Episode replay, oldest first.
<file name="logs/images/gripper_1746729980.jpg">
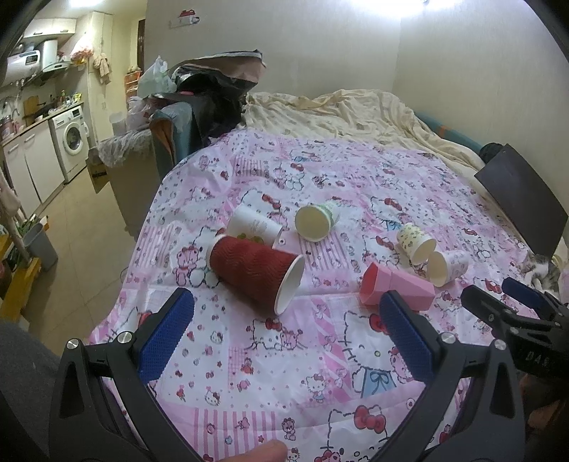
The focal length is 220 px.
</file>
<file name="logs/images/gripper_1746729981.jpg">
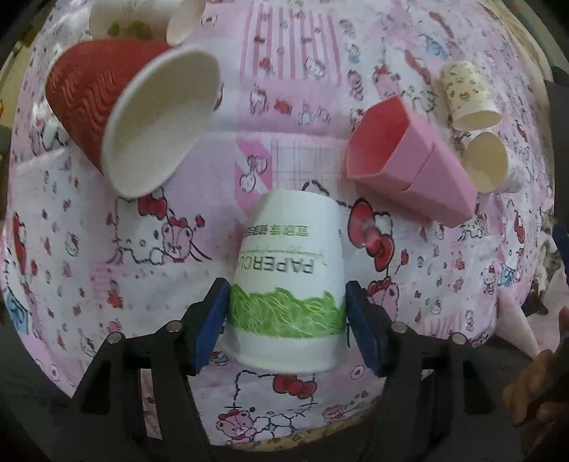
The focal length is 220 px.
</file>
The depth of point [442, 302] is 7.1 inches.
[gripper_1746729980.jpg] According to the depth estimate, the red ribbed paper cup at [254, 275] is 10.4 inches from the camera.
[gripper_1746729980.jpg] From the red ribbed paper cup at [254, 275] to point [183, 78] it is 45.9 inches.
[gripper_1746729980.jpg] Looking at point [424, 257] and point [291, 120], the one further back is point [291, 120].
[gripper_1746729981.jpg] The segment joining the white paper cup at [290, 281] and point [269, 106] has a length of 4.7 inches.
